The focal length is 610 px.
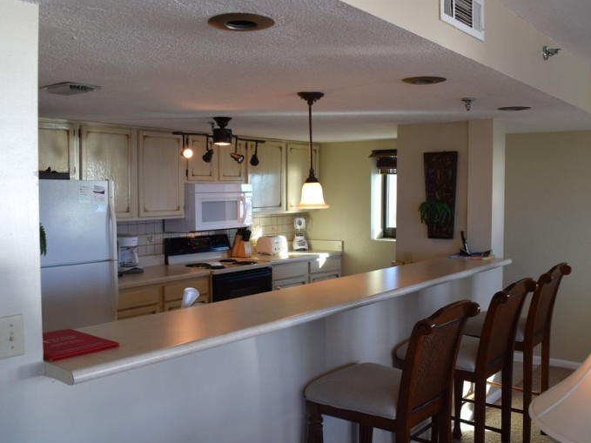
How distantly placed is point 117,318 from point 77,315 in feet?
1.07

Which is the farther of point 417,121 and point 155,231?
point 155,231

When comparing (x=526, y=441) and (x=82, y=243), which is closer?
(x=526, y=441)

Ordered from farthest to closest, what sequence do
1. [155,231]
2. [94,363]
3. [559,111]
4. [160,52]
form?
1. [155,231]
2. [559,111]
3. [160,52]
4. [94,363]

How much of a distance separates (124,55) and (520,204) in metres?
4.19

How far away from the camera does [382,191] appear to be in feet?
20.5

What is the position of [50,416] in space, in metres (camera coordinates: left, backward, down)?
(0.66, -1.64, 0.53)

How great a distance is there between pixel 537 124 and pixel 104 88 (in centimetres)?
318

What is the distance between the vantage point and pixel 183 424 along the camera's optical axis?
2.05 m

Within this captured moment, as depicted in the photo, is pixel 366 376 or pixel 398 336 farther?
pixel 398 336

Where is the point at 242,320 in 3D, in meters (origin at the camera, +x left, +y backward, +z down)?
(0.18, -2.00, 0.33)

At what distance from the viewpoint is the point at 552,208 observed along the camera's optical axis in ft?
17.2

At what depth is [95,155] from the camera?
14.4ft

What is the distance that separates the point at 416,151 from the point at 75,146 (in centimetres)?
247

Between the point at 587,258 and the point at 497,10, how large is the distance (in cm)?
324

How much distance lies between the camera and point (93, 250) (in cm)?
388

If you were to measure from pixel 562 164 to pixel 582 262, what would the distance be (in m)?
0.85

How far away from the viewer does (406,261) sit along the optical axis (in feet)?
15.1

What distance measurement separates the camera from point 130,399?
188 cm

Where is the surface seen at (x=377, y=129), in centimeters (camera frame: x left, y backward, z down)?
(-66, -487, -74)

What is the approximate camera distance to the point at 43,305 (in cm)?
364

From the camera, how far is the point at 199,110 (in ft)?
12.0

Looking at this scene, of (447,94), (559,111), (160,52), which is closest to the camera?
(160,52)
